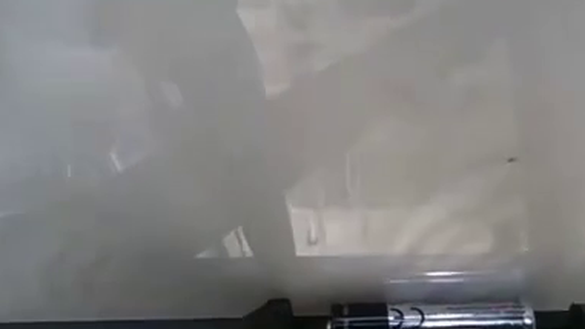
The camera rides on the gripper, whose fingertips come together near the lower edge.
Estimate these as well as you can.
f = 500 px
> lateral offset of the battery at pixel 373,326 from the gripper fingers? Give it in centimeters. A rough figure will do.
left: 1
> What depth would a depth sensor at the camera report for the battery at pixel 373,326? Give it in centimeters. A rough figure will do. Digits only.
10
